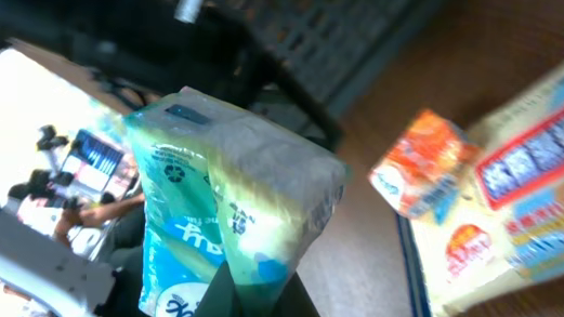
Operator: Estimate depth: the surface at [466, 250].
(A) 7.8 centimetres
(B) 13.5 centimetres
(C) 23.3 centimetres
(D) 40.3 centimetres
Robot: (C) 23.3 centimetres
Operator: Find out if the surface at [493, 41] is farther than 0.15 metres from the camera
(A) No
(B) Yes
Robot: (B) Yes
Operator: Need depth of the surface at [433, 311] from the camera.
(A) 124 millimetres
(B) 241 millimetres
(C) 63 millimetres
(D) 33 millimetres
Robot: (B) 241 millimetres
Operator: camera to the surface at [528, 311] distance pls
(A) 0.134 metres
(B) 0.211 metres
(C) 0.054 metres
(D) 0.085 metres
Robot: (B) 0.211 metres
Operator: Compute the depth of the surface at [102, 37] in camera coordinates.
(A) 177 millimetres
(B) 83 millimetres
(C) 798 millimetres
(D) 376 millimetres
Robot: (A) 177 millimetres
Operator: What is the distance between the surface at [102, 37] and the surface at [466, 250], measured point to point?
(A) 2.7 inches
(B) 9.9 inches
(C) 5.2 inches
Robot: (B) 9.9 inches
